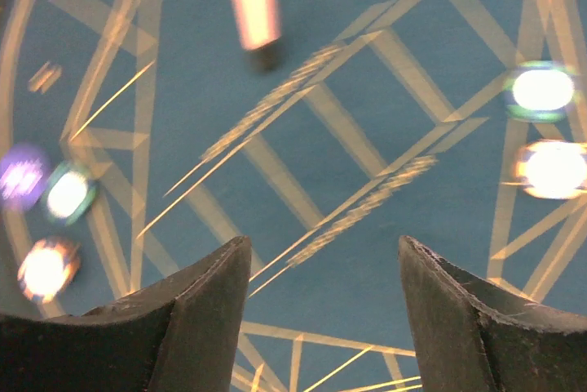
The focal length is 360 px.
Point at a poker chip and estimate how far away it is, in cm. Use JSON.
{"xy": [47, 269], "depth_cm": 29.0}
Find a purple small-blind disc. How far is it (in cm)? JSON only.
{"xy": [21, 171], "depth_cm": 30.3}
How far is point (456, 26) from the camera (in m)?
0.254
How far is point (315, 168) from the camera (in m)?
0.276
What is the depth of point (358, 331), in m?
0.284
